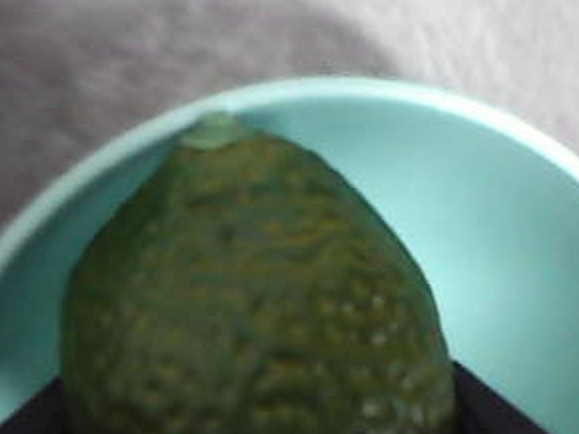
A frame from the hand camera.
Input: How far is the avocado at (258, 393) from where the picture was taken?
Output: 0.10 metres
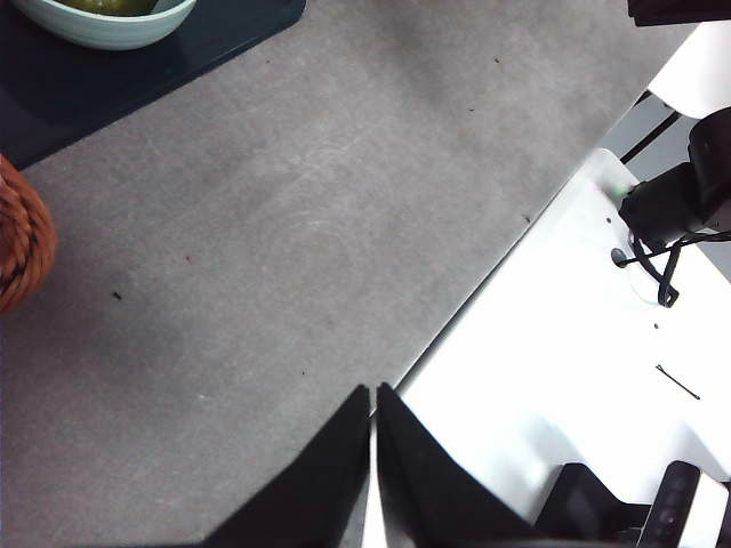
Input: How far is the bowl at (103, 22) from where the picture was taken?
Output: 0.28 metres
